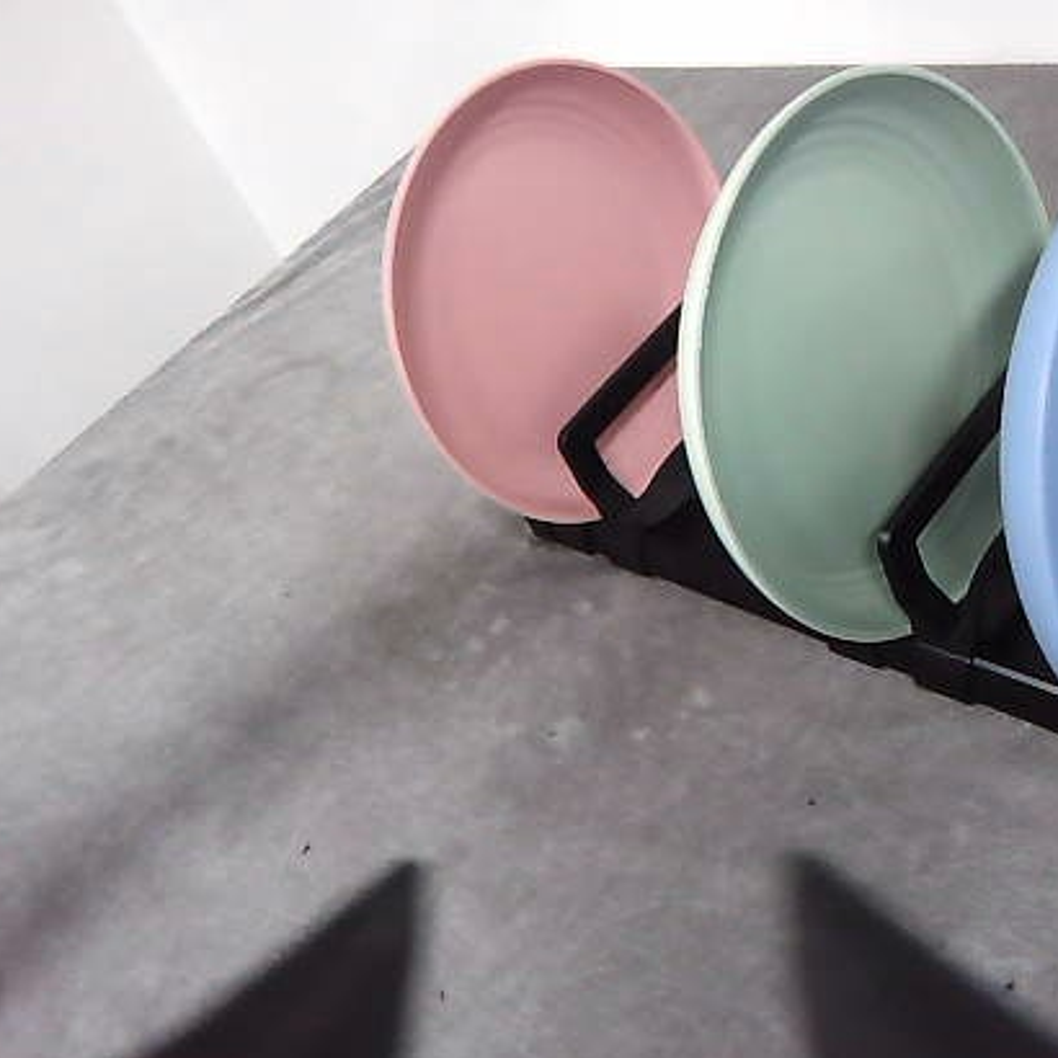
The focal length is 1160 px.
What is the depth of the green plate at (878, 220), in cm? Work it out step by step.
Real size ~ 18.4 cm
Edges: (752, 578), (935, 77)
Size in pixels = sqrt((935 - 752)**2 + (578 - 77)**2) = 533 px
Distance = focal length * real size / size in pixels = 1160 * 18.4 / 533 = 40.0 cm
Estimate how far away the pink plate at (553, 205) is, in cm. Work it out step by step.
Real size ~ 18.3 cm
Edges: (454, 461), (606, 72)
Size in pixels = sqrt((606 - 454)**2 + (461 - 72)**2) = 418 px
Distance = focal length * real size / size in pixels = 1160 * 18.3 / 418 = 50.8 cm
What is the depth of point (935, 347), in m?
0.456
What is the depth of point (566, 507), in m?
0.543
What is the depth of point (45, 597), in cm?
74.6
